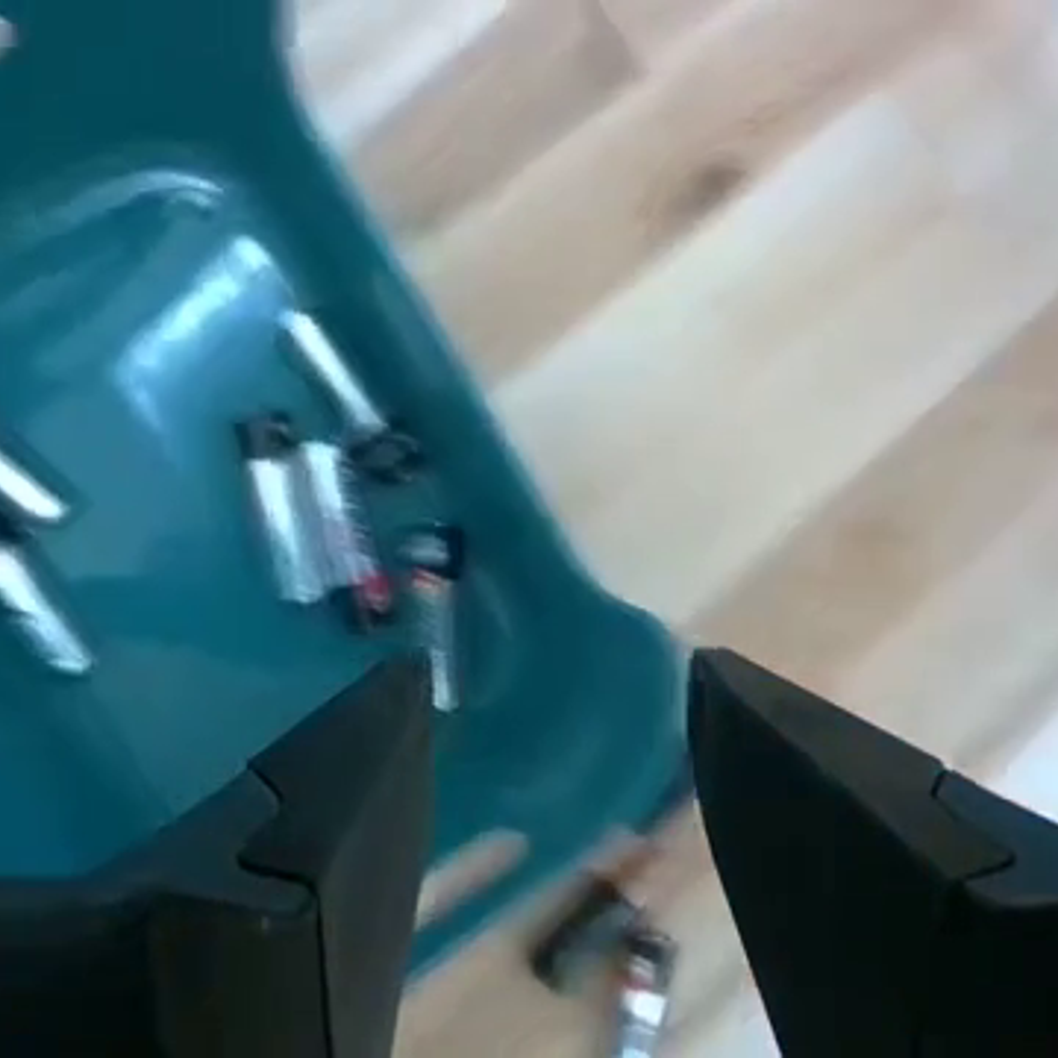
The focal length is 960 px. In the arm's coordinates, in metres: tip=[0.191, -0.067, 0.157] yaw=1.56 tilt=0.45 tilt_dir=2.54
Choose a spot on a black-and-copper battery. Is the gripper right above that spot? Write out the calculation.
Black-and-copper battery: at (351, 568)
Where the gripper would land: (361, 622)
Offset right in the image ≈ -0.003 m
Offset up in the image ≈ 0.014 m
Image right, in the arm's axes = (cos(yaw), sin(yaw)) = (cos(1.56), sin(1.56)) = (0.011, 1.000)
Image up, in the arm's axes = (-sin(yaw), cos(yaw)) = (-1.000, 0.011)
Move = offset right × image right + offset up × image up = -0.003 × (0.011, 1.000) + 0.014 × (-1.000, 0.011) = (-0.014, -0.003) m
Target = tip + move = (0.191, -0.067) + (-0.014, -0.003) = (0.177, -0.070) m
Length of the move = √((-0.014)² + (-0.003)²) = 0.014 m
Lined up (within 0.02 m)? 0.014 < 0.02, so yes
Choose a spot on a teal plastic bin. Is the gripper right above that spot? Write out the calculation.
Teal plastic bin: at (57, 236)
Where the gripper would land: (361, 622)
Offset right in the image ≈ -0.078 m
Offset up in the image ≈ 0.100 m
Image right, in the arm's axes = (cos(yaw), sin(yaw)) = (cos(1.56), sin(1.56)) = (0.011, 1.000)
Image up, in the arm's axes = (-sin(yaw), cos(yaw)) = (-1.000, 0.011)
Move = offset right × image right + offset up × image up = -0.078 × (0.011, 1.000) + 0.100 × (-1.000, 0.011) = (-0.101, -0.077) m
Target = tip + move = (0.191, -0.067) + (-0.101, -0.077) = (0.090, -0.144) m
Length of the move = √((-0.101)² + (-0.077)²) = 0.127 m
Lined up (within 0.02 m)? 0.127 ≥ 0.02, so no
